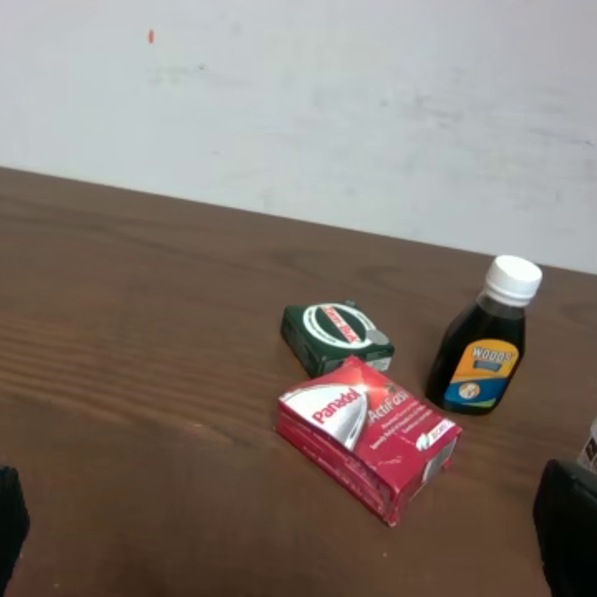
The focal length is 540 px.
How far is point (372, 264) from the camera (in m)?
0.551
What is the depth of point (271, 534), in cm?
27.3
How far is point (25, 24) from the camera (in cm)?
54.2
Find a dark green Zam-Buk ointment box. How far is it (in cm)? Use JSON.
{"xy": [332, 334], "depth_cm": 38.8}
